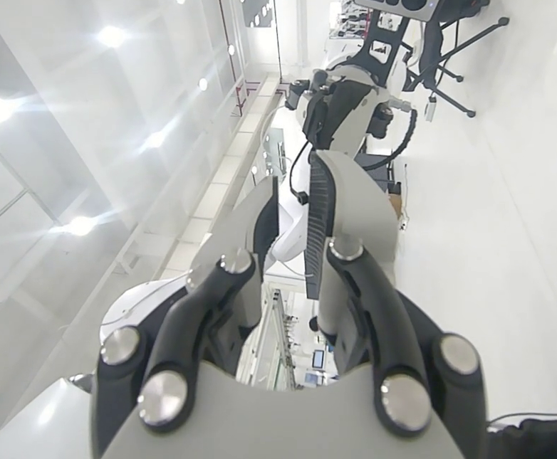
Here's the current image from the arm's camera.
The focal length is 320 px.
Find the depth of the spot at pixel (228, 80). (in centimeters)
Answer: 641.1 cm
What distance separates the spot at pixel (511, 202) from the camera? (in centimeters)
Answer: 170.1 cm
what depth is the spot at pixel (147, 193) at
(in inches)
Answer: 195.5 in
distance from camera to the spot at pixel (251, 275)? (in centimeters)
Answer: 8.9 cm
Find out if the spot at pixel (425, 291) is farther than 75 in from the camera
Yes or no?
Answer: yes
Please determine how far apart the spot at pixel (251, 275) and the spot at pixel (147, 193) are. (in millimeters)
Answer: 5317 mm
